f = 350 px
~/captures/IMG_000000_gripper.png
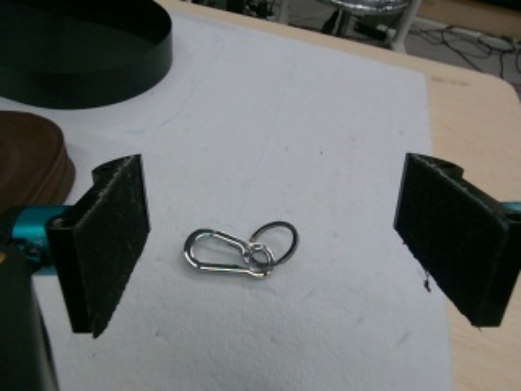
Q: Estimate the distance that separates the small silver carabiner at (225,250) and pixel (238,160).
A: I'd say 0.072 m.
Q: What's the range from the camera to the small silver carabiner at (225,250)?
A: It's 0.193 m away.
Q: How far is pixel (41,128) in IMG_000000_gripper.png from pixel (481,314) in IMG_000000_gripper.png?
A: Straight line: 0.221 m.
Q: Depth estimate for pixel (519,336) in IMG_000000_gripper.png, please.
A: It's roughly 0.185 m from the lens.
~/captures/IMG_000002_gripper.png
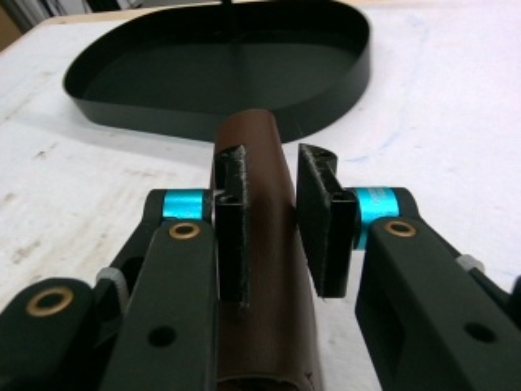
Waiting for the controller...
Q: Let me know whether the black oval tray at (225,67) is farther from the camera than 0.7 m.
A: Nope.
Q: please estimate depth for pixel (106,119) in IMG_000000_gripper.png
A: 0.248 m, roughly.
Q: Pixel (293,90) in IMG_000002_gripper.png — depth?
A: I'd say 0.275 m.
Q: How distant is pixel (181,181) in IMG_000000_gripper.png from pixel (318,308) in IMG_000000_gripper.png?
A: Around 0.111 m.
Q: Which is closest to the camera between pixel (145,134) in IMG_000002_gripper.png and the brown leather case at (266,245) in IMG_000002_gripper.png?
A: The brown leather case at (266,245) in IMG_000002_gripper.png is nearer the lens.
